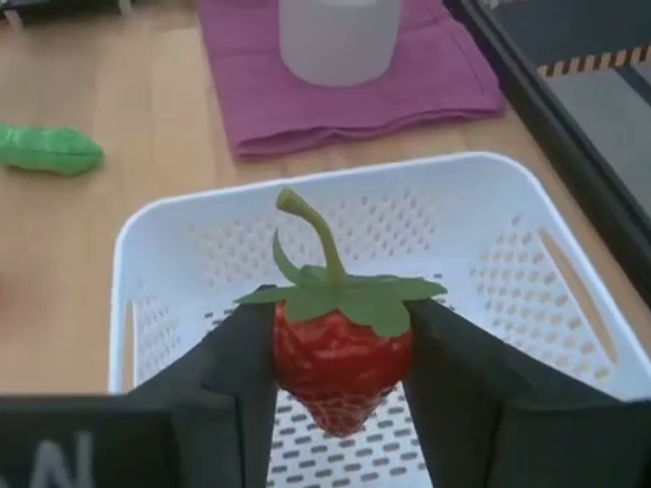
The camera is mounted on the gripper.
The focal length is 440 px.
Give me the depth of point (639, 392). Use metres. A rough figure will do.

0.17

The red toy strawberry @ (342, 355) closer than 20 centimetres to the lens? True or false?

True

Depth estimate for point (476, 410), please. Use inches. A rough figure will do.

3

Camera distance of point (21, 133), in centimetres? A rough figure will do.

30

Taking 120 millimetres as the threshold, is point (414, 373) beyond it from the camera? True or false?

False

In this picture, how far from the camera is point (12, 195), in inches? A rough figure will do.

12

